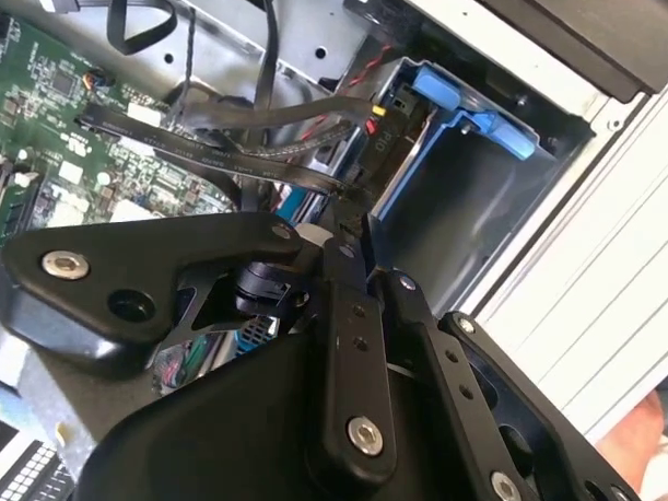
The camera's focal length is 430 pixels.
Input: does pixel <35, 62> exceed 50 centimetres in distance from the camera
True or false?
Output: False.
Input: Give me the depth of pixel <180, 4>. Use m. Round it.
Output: Approximately 0.26 metres.
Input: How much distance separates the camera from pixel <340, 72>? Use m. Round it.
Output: Around 0.20 metres.
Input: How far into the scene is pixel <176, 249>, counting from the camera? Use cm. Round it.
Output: Somewhere near 9 centimetres.
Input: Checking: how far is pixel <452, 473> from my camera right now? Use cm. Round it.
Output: Maybe 7 centimetres.
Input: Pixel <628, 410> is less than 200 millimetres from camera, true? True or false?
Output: False.
